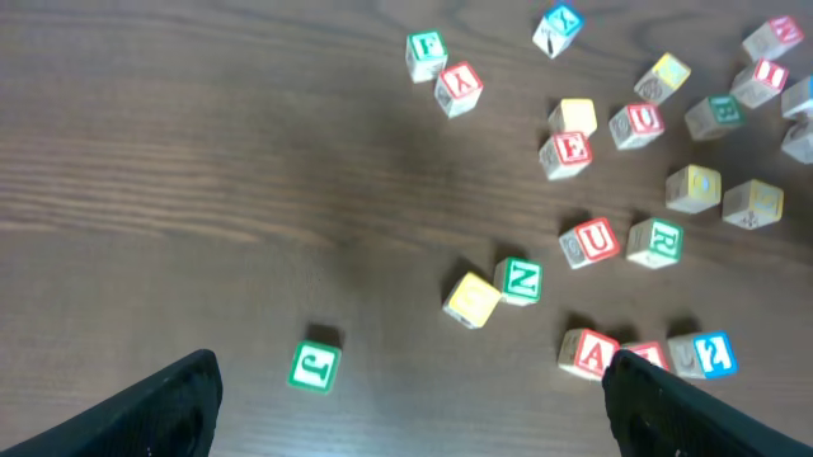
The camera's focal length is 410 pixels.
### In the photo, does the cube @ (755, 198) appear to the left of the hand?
nope

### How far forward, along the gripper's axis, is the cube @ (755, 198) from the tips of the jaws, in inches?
10.3 inches

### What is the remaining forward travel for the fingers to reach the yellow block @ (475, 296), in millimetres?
185 millimetres

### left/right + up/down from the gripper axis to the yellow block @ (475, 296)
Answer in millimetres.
right 50 millimetres and down 109 millimetres

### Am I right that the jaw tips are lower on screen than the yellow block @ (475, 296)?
yep

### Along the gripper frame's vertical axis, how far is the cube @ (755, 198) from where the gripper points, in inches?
down 2.4 inches

